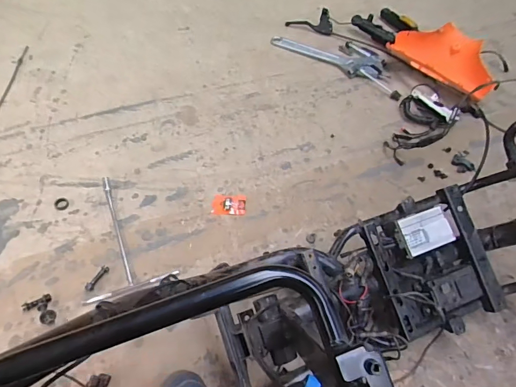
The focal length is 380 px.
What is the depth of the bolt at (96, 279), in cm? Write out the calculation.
Opposite edges: (107, 266), (86, 291)
Real size ≈ 6.4 cm
Size in the image = √((107 - 86)² + (291 - 266)²) = 33 px
Distance from the camera = focal length · real size / size in the image = 380 · 6.4 / 33 = 73.7 cm
